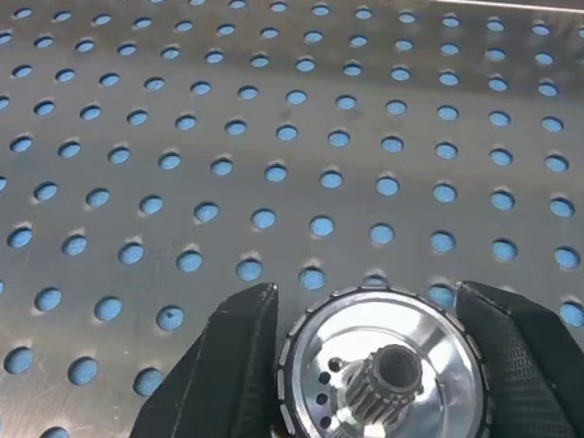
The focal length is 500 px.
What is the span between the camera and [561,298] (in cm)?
11.7

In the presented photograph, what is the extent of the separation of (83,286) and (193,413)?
6.8 cm

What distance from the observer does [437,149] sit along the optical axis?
0.478 ft

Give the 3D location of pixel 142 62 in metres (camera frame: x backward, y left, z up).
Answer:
(-0.168, 0.049, 0.051)

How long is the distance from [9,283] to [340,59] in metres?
0.118

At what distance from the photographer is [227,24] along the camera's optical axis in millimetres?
180

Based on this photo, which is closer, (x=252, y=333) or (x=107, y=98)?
(x=252, y=333)

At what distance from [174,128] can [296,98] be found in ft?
0.127

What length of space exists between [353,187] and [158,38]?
90mm

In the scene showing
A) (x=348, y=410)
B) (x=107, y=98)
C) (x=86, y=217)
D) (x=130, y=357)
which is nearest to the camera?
(x=348, y=410)

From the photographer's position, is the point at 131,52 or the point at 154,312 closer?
the point at 154,312

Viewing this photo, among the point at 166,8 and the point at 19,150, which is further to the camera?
the point at 166,8

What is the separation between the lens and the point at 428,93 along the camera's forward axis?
0.157 m

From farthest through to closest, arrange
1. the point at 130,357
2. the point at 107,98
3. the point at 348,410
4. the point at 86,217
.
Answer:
the point at 107,98 > the point at 86,217 > the point at 130,357 > the point at 348,410

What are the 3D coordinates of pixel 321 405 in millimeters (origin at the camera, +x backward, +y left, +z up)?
(-84, -5, -32)

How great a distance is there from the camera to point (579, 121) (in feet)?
0.491

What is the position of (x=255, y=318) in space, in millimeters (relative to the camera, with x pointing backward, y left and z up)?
(-91, 7, -18)

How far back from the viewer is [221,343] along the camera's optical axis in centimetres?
8.3

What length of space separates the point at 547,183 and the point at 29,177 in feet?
0.472

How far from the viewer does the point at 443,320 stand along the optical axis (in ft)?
0.294

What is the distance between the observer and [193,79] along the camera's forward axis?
16.3 cm

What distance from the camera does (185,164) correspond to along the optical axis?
143mm

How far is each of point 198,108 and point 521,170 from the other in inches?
3.79
